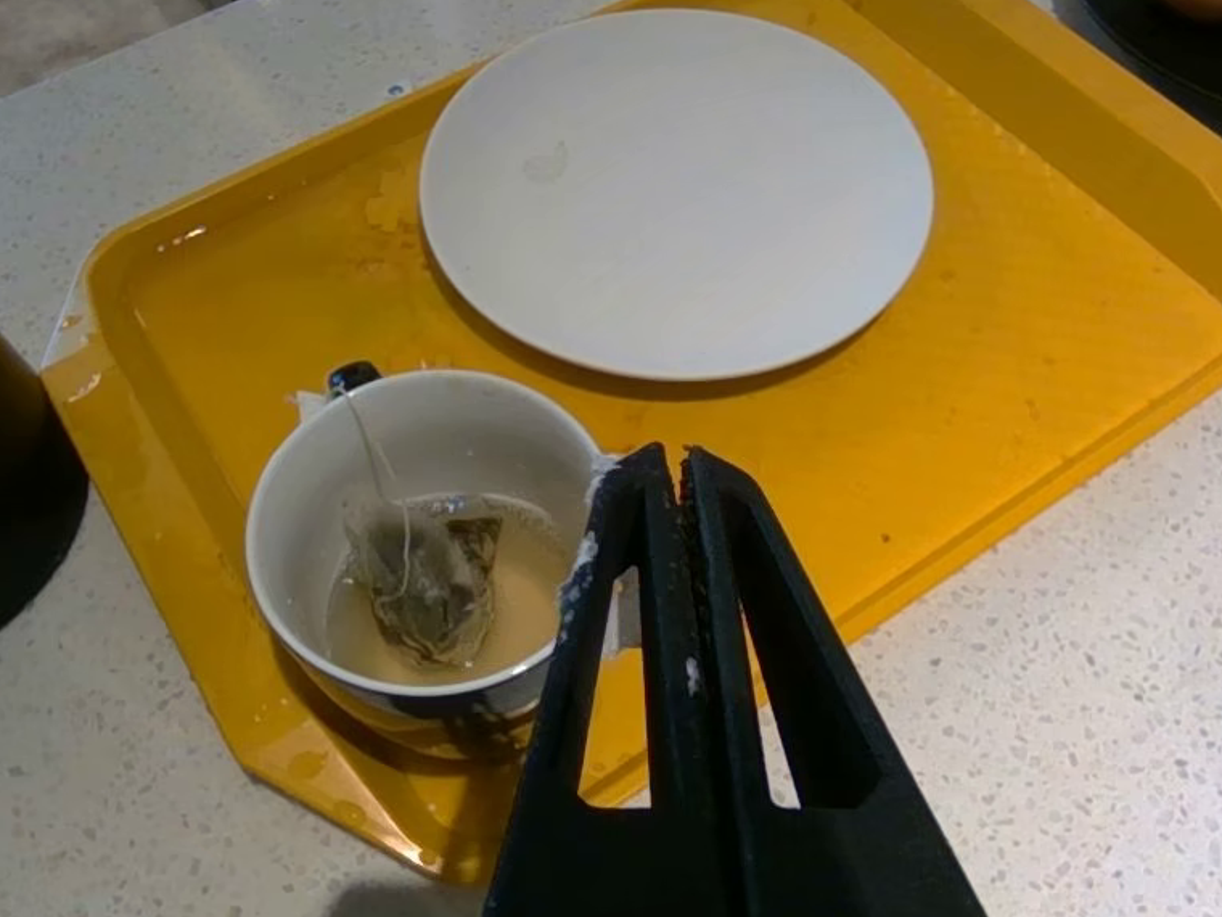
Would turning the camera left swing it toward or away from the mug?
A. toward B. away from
A.
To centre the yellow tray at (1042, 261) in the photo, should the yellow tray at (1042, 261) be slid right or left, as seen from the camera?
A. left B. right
A.
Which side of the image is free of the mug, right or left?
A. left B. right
B.
